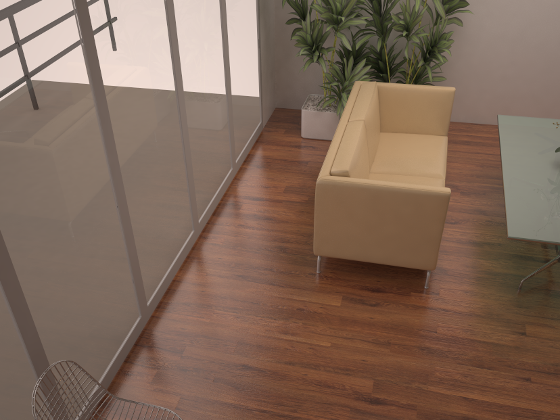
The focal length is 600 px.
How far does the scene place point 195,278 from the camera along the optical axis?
173 inches

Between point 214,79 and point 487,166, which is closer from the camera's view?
point 214,79

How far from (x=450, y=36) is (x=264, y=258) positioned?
8.74ft

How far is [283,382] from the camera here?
3.56 metres

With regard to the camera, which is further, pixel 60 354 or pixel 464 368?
pixel 464 368

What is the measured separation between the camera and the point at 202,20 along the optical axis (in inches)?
174

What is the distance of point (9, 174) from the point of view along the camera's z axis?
2450 millimetres

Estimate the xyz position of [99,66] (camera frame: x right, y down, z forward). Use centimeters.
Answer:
(-92, -72, 306)

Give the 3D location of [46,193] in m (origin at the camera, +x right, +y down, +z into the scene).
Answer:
(-1.07, -0.08, 2.72)

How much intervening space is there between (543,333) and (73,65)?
3.24 meters

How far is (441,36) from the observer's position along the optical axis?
5531mm

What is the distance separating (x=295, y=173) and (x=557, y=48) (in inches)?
109

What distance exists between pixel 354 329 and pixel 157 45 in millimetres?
2195

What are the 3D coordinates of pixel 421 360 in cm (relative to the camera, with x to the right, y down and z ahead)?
(88, 94, 370)

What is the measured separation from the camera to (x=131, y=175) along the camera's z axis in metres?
3.55

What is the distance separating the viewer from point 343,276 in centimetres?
441

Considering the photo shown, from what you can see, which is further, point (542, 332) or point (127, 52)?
point (542, 332)

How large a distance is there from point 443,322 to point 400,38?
3343mm

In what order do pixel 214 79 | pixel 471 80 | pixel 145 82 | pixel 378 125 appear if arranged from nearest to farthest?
pixel 145 82, pixel 214 79, pixel 378 125, pixel 471 80

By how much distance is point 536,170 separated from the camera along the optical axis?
14.9ft

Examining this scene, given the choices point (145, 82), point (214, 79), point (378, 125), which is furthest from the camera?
point (378, 125)

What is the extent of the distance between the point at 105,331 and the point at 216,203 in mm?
1986

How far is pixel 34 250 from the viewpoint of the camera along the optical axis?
267 centimetres
